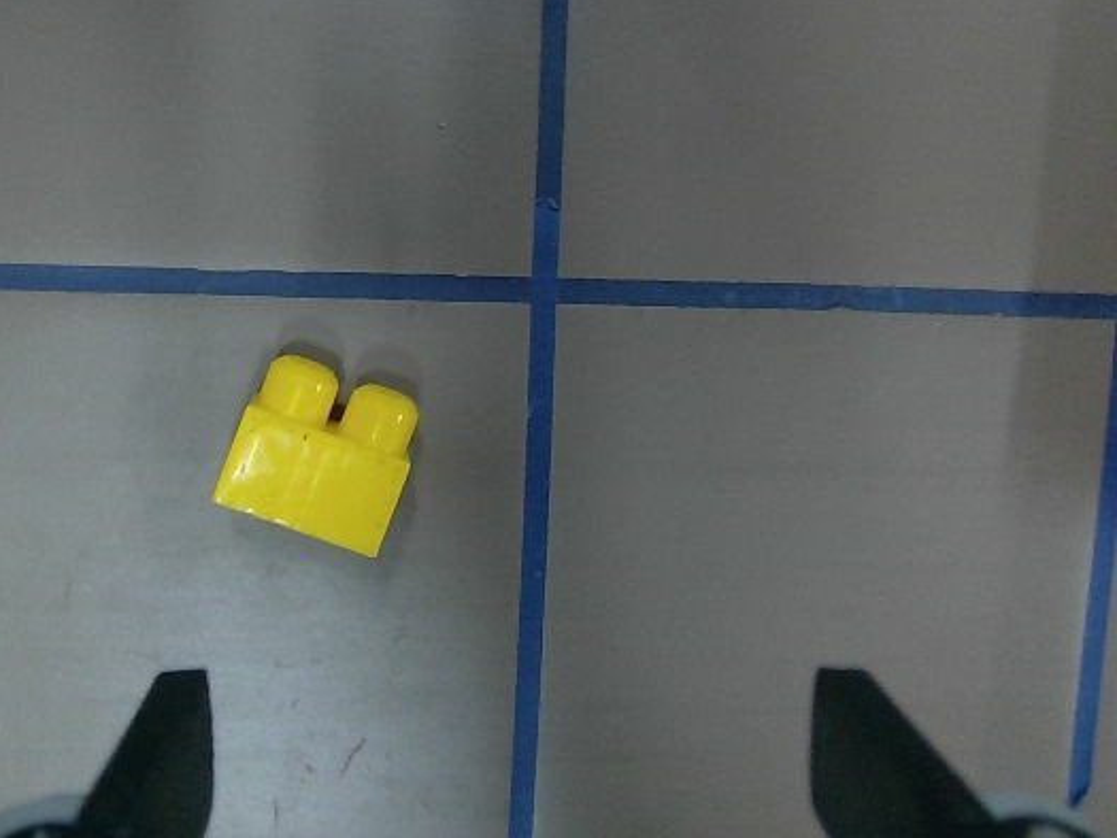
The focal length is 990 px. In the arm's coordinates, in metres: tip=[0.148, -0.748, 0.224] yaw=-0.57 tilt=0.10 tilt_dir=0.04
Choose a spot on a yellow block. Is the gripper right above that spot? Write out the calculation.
Yellow block: at (305, 471)
Spot straight below the gripper: (431, 446)
Error right in the picture: about -0.047 m
Error up in the picture: about -0.002 m
Picture right, in the arm's axes = (cos(yaw), sin(yaw)) = (cos(-0.57), sin(-0.57)) = (0.842, -0.540)
Picture up, in the arm's axes = (-sin(yaw), cos(yaw)) = (0.540, 0.842)
Move = error right * picture right + error up * picture up = -0.047 * (0.842, -0.540) + (-0.002) * (0.540, 0.842) = (-0.041, 0.024) m
Goal = tip + move = (0.148, -0.748) + (-0.041, 0.024) = (0.107, -0.724) m
Distance to move = sqrt((-0.041)^2 + 0.024^2) = 0.048 m
Lined up (within 0.02 m)? 0.048 >= 0.02, so no
